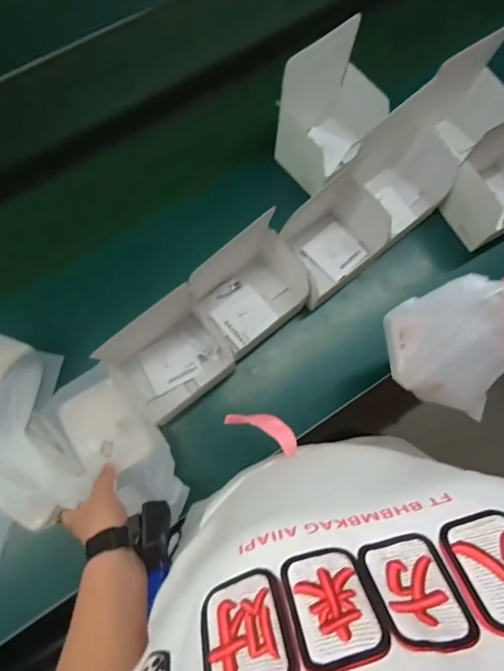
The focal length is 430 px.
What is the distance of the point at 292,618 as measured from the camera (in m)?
0.202

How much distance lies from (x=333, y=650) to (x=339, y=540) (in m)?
0.055

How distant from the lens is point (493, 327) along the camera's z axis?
40.3 centimetres

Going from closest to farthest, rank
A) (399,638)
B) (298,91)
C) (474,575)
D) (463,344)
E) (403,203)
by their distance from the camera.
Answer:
(399,638) → (474,575) → (463,344) → (298,91) → (403,203)

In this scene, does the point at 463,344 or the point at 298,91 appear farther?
the point at 298,91

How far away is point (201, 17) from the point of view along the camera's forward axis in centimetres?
68.8

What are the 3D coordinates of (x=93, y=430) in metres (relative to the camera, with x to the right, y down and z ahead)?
(-0.220, 0.132, 0.601)

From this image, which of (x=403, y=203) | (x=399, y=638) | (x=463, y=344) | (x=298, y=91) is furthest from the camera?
(x=403, y=203)

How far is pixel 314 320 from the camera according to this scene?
0.712m

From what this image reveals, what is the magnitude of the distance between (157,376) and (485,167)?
694 millimetres

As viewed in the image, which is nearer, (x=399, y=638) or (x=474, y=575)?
(x=399, y=638)

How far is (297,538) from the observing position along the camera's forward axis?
0.239 metres

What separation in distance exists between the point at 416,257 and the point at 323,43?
0.364m

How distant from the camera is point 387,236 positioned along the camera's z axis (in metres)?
0.667

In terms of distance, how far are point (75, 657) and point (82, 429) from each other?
0.890 ft

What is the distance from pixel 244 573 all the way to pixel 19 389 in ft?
1.460

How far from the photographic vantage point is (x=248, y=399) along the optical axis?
67.7cm

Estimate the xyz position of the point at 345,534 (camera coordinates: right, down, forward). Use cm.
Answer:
(5.2, 11.0, 23.9)

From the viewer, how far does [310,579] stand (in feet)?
0.705

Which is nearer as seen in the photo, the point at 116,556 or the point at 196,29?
the point at 116,556

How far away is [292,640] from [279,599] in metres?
0.019

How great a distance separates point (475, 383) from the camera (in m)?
0.481

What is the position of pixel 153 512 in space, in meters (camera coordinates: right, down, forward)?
(-0.114, 0.205, 0.501)
